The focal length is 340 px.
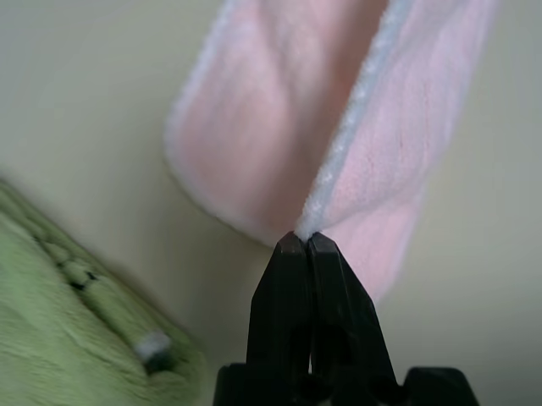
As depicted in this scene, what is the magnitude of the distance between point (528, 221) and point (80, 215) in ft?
0.889

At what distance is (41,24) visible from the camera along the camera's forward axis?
0.211m

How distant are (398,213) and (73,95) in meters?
0.207

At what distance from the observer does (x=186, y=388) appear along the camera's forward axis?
0.577 ft

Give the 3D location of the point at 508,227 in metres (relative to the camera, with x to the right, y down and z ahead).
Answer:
(0.143, 0.012, 0.200)

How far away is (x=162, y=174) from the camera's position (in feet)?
0.668

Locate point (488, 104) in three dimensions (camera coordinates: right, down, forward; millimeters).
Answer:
(134, -63, 204)

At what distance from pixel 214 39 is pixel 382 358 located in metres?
0.201

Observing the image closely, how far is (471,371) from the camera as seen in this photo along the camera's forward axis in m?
0.195

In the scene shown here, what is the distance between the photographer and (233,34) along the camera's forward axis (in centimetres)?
20.5

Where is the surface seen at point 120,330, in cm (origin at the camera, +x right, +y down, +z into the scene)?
(-7.5, 6.2, 16.7)

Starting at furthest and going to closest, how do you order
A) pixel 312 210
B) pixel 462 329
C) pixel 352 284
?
pixel 462 329 → pixel 312 210 → pixel 352 284

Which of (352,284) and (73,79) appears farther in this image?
(73,79)

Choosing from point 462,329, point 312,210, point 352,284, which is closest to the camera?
point 352,284

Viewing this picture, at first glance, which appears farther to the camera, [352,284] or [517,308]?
[517,308]

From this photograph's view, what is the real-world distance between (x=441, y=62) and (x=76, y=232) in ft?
0.759

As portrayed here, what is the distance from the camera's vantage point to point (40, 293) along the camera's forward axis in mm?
154

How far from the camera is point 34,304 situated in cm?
15.3

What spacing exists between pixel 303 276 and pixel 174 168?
0.139 metres

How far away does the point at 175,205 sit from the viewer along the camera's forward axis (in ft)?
0.665

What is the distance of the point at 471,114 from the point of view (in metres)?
0.204

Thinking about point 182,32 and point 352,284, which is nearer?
point 352,284

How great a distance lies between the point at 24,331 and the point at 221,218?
0.356 feet
